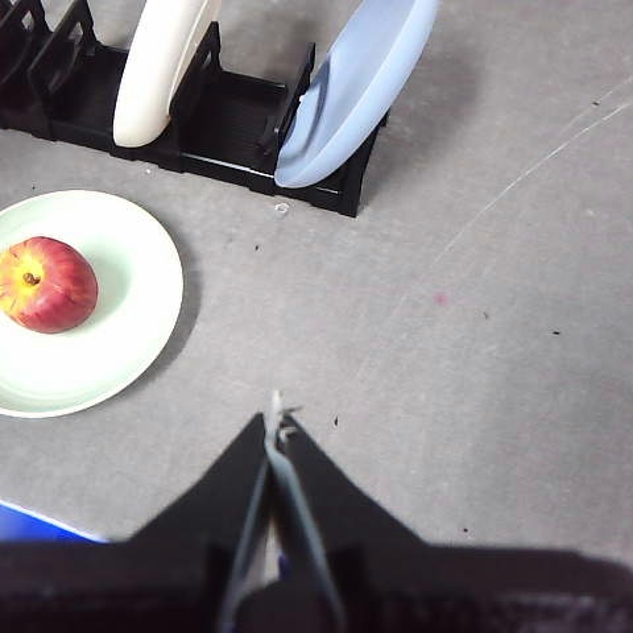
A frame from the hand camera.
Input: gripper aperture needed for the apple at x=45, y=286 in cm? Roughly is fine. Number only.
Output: 7
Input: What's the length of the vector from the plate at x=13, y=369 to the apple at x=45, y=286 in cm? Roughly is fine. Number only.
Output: 8
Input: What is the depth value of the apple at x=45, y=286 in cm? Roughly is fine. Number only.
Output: 42
